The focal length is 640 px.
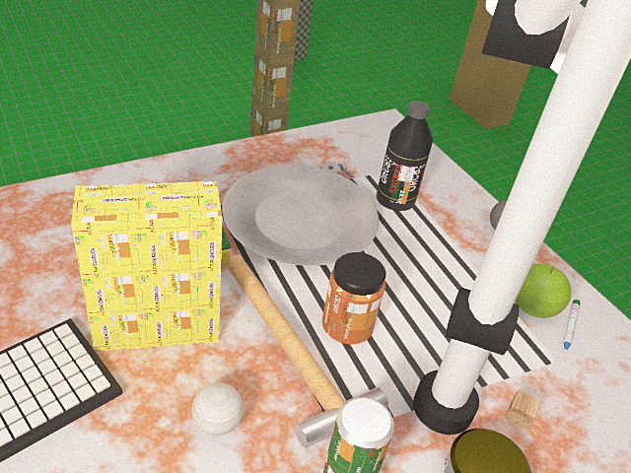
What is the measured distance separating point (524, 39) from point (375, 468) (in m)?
0.404

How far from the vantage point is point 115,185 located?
68.2 cm

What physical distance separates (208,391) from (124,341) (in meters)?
0.148

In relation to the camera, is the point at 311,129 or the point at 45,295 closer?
the point at 45,295

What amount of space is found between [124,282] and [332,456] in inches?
11.46

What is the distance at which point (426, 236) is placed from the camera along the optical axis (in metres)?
1.005

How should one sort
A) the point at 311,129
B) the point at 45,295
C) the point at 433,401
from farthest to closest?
the point at 311,129
the point at 45,295
the point at 433,401

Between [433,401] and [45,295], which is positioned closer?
[433,401]

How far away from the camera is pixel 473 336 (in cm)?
64.3

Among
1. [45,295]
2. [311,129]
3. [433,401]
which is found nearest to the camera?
[433,401]

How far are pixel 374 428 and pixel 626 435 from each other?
0.370 m

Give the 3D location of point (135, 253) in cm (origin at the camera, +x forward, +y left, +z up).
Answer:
(67.5, 19.2, -1.8)

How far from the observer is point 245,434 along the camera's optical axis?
2.339ft

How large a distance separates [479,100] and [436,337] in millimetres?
2168

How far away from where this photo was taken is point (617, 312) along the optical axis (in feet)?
3.049

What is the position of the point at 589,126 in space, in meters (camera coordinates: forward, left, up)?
(0.492, -0.204, 0.082)

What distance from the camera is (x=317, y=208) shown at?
101.9 centimetres

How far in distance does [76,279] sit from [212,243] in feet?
0.897

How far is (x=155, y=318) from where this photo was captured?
2.461 feet

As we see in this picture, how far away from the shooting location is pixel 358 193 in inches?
40.83

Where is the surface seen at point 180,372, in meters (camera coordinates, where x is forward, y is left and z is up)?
(0.762, 0.162, -0.164)

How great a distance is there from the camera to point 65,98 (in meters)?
2.657
